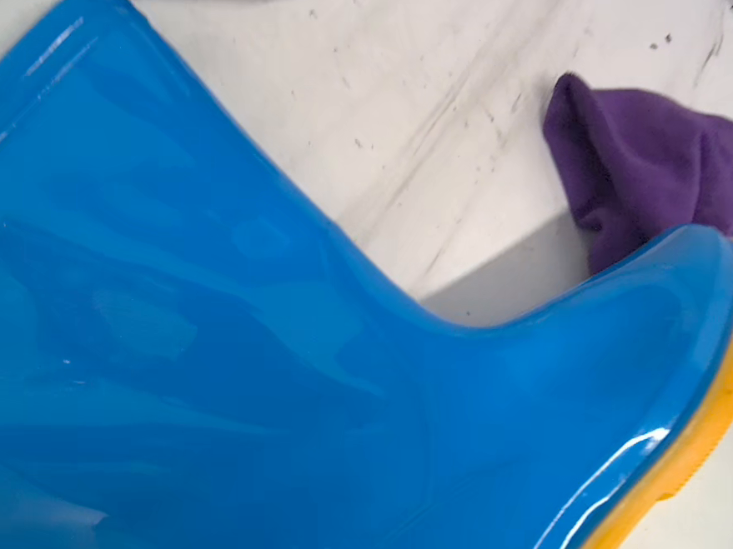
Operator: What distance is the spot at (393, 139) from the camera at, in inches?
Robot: 11 in.
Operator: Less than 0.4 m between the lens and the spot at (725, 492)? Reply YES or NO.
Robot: YES.
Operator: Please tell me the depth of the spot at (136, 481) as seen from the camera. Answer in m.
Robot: 0.18 m.
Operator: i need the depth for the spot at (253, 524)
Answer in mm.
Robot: 184 mm.
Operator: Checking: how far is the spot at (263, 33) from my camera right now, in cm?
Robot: 27 cm.
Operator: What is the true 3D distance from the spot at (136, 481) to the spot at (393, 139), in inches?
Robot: 7 in.
